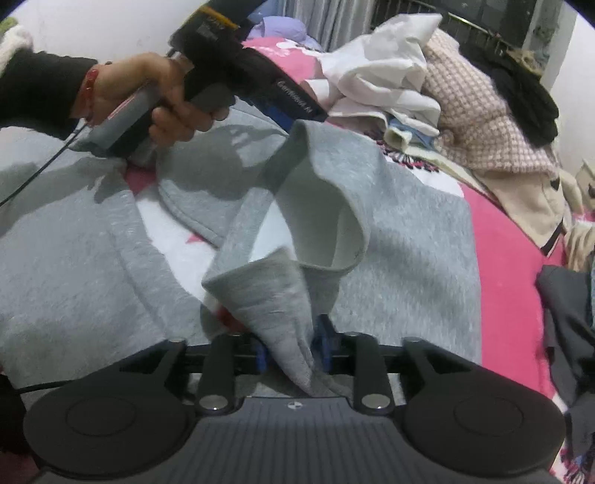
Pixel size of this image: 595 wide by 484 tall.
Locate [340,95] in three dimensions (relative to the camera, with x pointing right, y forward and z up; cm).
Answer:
(6.9, 37.2, 24.3)

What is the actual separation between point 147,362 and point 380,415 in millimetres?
70

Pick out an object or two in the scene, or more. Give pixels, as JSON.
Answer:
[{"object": "dark sleeve", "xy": [33, 89]}]

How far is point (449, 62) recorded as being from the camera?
299 millimetres

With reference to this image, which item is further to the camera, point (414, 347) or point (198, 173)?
point (198, 173)

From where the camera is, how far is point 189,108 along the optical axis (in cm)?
18.2

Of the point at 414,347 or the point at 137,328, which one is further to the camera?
the point at 137,328

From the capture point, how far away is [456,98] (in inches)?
11.92

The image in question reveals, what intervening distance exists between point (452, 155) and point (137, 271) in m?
0.434

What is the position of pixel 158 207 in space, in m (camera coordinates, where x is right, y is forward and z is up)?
(-0.120, 0.221, 0.041)

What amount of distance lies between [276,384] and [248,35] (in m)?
1.286

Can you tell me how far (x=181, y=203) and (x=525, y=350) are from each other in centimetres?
33.9

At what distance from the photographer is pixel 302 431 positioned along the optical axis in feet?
0.157

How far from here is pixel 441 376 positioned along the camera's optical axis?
0.202 ft

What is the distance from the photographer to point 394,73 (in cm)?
29.8

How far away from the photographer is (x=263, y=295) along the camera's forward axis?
0.325 ft

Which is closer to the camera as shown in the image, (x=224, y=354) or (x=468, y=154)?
(x=224, y=354)

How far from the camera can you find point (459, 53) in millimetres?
323
